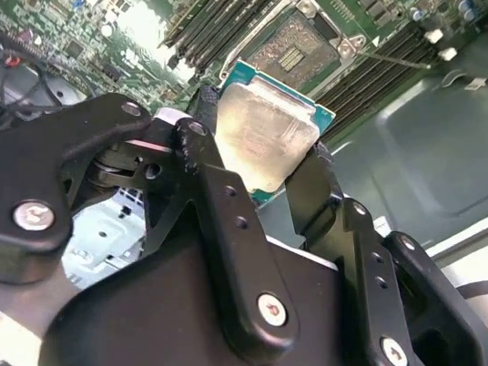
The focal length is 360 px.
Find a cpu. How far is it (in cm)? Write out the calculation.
Pixel: (268, 135)
Opposite edges: (219, 98), (302, 161)
Span in the image = √((302 − 219)² + (161 − 98)²) = 104 px
Physical span ≈ 4.3 cm
Depth = focal length × physical span ÷ span in the image = 360 × 4.3 ÷ 104 = 14.9 cm
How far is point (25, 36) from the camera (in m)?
0.281
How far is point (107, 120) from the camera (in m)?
0.094
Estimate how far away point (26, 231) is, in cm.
5.7
